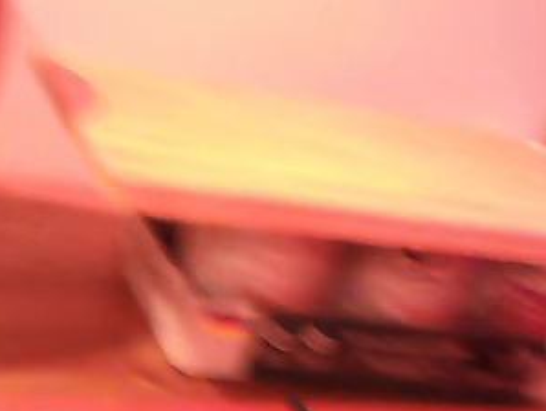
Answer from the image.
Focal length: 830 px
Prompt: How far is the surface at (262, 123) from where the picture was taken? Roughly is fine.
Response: 61 centimeters

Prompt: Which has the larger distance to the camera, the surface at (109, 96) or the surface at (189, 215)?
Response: the surface at (109, 96)

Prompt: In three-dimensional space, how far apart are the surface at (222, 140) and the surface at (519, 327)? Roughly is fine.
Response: 25 centimeters

